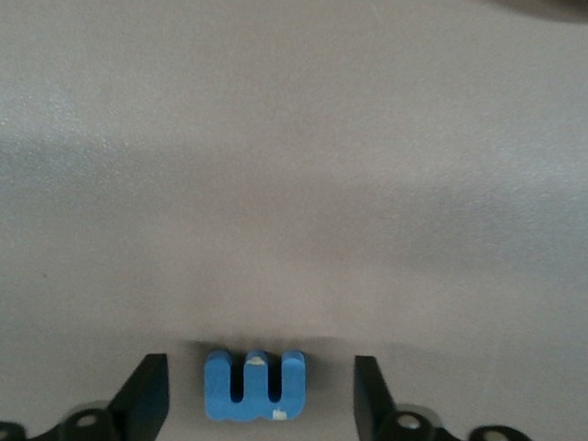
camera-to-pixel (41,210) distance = 0.160 m
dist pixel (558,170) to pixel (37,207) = 0.188 m
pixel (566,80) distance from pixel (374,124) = 0.070 m
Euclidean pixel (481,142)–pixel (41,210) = 0.160 m
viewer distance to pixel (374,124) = 0.160 m
